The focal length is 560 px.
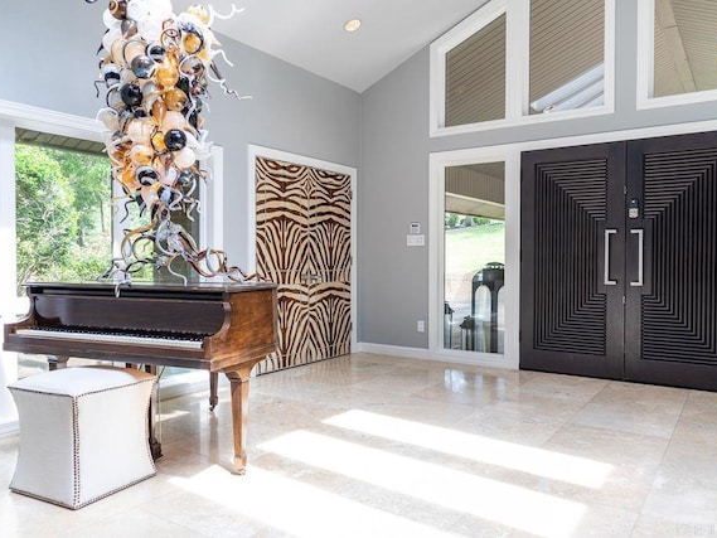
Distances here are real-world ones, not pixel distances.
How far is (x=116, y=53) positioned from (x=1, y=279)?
1.50 metres

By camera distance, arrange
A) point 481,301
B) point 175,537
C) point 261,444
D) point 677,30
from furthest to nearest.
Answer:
point 481,301
point 677,30
point 261,444
point 175,537

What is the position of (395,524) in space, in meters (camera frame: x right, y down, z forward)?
(0.14, 1.00, 2.21)

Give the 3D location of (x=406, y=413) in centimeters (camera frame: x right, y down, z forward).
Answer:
(32, 96, 376)

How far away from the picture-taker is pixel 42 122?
11.0ft

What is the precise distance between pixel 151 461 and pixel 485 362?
3484mm

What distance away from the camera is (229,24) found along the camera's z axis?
4.37 metres

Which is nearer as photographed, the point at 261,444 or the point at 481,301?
the point at 261,444

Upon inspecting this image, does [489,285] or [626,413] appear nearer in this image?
[626,413]

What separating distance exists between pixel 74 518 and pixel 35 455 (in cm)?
37

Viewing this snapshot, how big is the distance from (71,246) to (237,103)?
5.87 ft

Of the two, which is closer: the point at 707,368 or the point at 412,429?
the point at 412,429

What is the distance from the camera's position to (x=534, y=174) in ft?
16.6

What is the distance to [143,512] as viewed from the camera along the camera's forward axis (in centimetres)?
231

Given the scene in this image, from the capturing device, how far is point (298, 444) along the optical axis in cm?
313

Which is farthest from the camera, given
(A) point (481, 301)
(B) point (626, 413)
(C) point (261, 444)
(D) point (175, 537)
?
(A) point (481, 301)

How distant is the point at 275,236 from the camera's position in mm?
5061

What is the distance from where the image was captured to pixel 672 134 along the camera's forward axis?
447 cm

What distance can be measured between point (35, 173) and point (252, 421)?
205 cm

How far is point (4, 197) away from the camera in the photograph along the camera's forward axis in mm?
3283

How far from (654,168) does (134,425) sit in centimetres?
421

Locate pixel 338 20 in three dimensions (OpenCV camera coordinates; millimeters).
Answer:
(-172, -2111, 4799)

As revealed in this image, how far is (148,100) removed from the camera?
2846 millimetres
